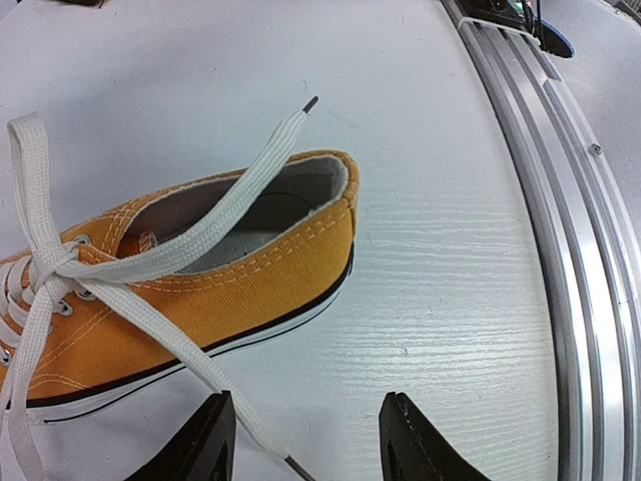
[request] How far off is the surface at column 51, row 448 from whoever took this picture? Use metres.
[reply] 0.119 metres.
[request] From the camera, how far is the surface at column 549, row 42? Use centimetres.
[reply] 27.9 centimetres.
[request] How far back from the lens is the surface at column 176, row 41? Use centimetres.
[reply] 25.9 centimetres.
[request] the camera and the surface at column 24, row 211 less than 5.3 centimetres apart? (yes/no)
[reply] No.
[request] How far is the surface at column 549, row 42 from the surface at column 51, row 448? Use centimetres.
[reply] 54.9 centimetres.
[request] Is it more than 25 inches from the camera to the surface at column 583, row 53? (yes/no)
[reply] No.
